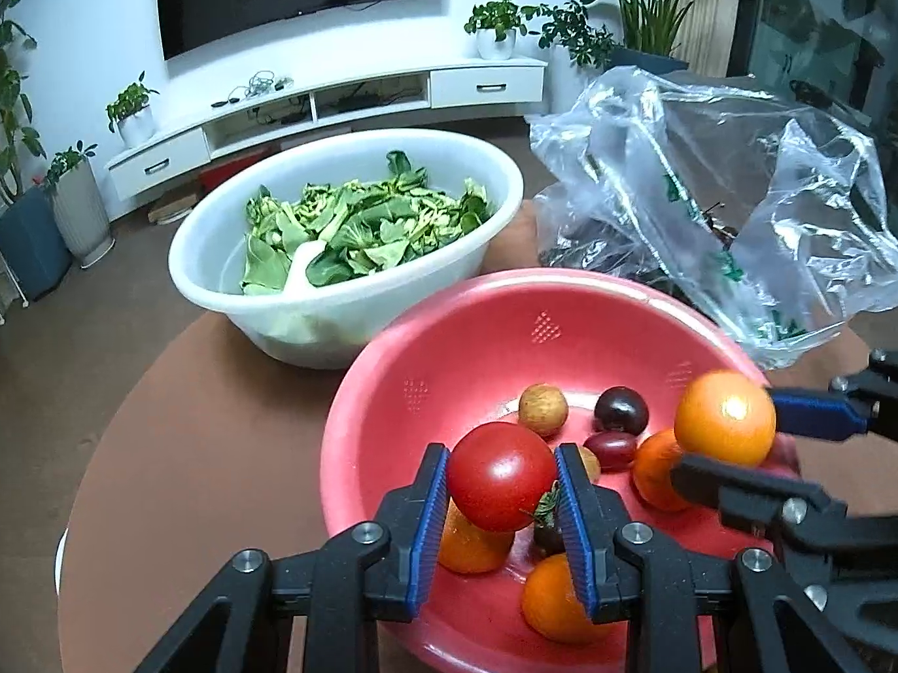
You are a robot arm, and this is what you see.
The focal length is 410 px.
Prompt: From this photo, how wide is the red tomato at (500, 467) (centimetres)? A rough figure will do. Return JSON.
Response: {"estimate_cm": 3}

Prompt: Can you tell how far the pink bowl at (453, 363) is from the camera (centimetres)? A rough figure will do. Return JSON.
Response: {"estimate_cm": 20}

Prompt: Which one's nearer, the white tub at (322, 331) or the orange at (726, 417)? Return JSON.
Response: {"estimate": "orange"}

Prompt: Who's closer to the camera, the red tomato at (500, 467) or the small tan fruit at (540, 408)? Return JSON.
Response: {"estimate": "red tomato"}

